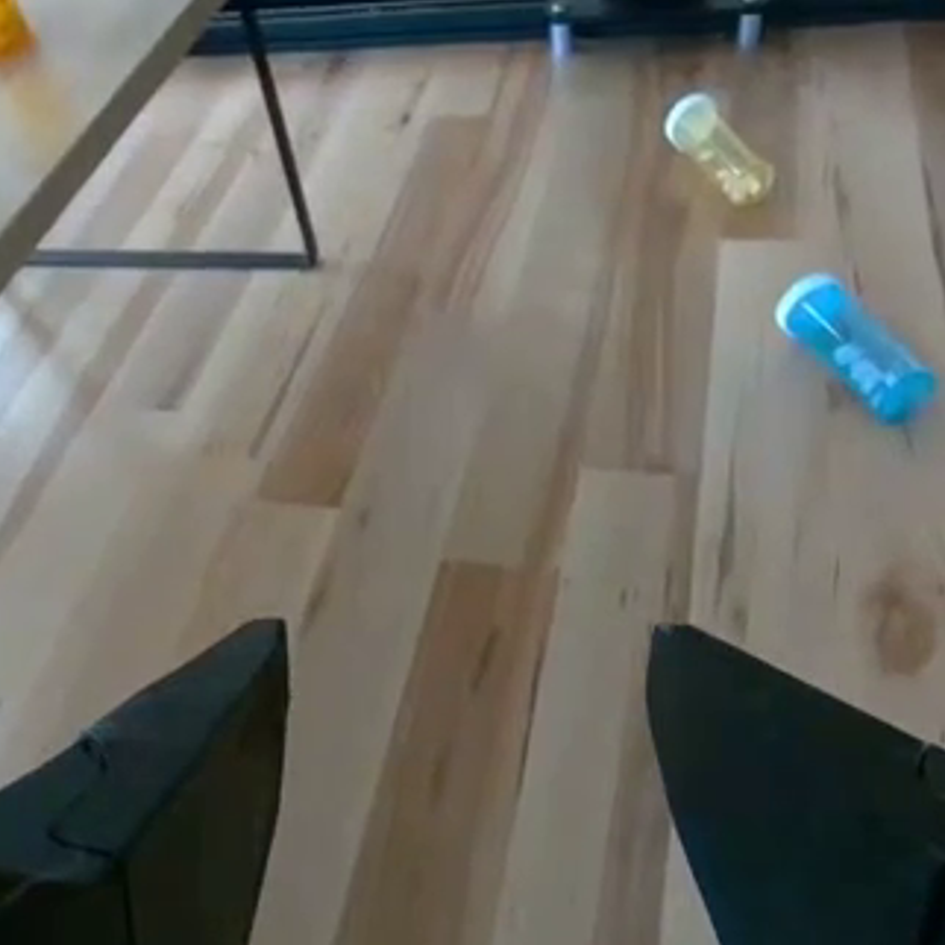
If the image is split into two equal columns numbered 0 and 1 from the left, which holds the amber-yellow bottle at (x=4, y=42), column 1 or column 0?
[A] column 0 [B] column 1
[A] column 0
If this photo were rotated a quarter turn clockwise, which part would the amber-yellow bottle at (x=4, y=42) end up in, top or bottom?
[A] bottom [B] top
[B] top
